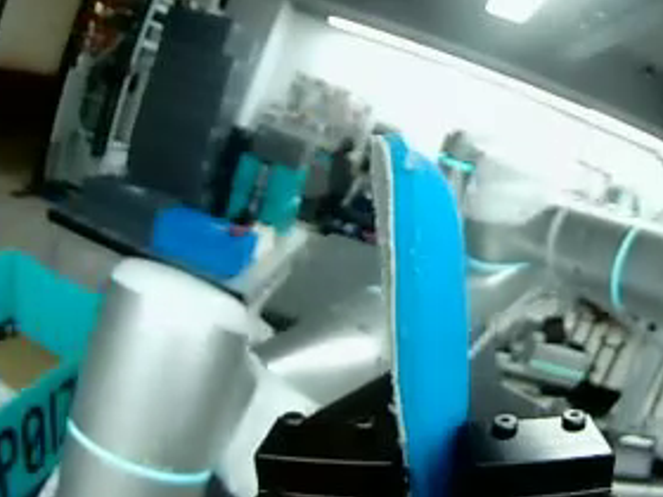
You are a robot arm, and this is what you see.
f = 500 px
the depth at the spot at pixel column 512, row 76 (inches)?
I'd say 171.8in.
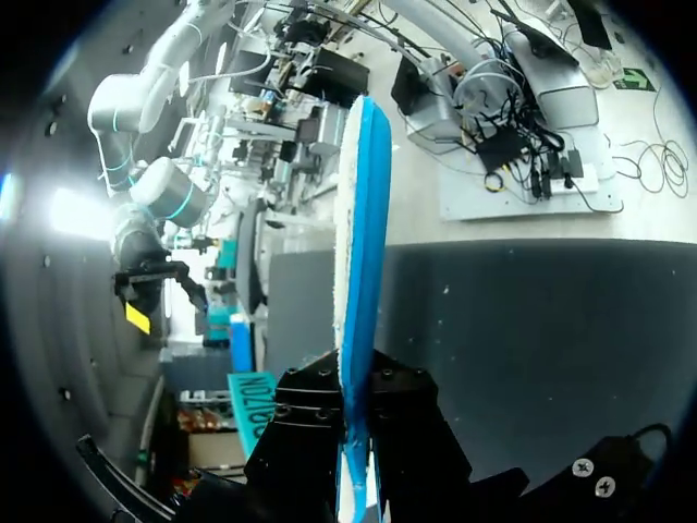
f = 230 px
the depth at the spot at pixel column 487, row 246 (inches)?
I'd say 6.3in.
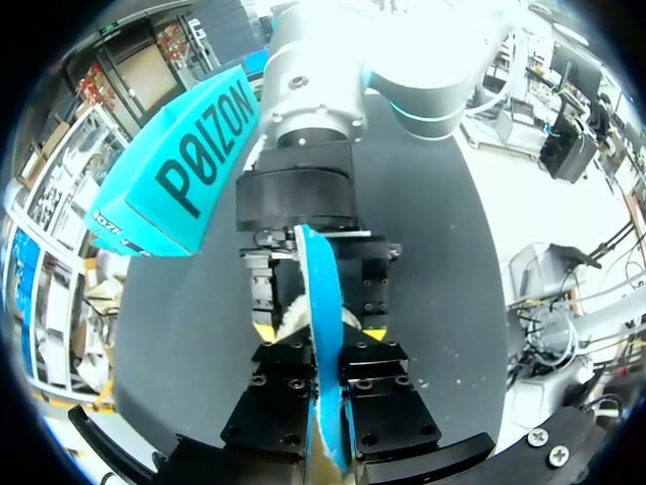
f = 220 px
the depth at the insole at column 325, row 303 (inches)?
I'd say 3.4in.
